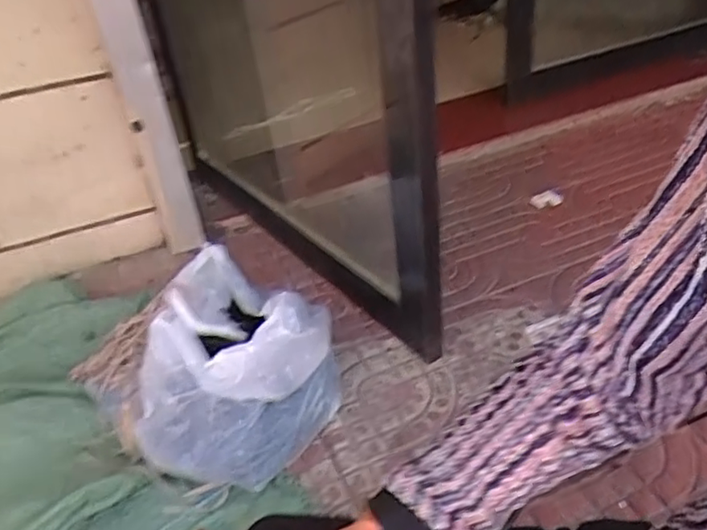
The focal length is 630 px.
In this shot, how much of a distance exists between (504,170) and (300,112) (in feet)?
2.80

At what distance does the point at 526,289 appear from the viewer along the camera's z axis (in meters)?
1.30

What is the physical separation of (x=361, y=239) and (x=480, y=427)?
1114 mm

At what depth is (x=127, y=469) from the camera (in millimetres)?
954

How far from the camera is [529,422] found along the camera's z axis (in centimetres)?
37.8

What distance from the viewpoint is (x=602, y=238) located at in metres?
1.43

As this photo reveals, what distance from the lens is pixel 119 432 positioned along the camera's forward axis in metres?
1.01

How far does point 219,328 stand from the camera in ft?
3.33

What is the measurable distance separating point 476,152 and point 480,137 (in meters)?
0.07

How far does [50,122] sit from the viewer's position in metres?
1.24

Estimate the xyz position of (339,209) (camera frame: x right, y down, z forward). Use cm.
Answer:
(-3.5, -13.8, 156.7)

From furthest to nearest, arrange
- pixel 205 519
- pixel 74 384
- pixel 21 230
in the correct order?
pixel 21 230 → pixel 74 384 → pixel 205 519

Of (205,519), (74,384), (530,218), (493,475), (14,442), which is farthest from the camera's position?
(530,218)

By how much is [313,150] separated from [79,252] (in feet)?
2.35

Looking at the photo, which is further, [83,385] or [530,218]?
[530,218]

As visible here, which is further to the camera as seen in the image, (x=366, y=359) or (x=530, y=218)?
(x=530, y=218)

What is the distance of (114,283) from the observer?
1513 millimetres

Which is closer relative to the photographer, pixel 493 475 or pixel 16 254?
pixel 493 475

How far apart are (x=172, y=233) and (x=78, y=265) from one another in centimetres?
22.5

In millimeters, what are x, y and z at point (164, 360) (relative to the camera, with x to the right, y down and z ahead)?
(-291, 147, 964)

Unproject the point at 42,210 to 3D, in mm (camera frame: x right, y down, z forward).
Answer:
(-674, -117, 1354)

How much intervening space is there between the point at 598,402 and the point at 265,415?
26.19 inches

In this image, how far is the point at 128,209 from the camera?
1.46m
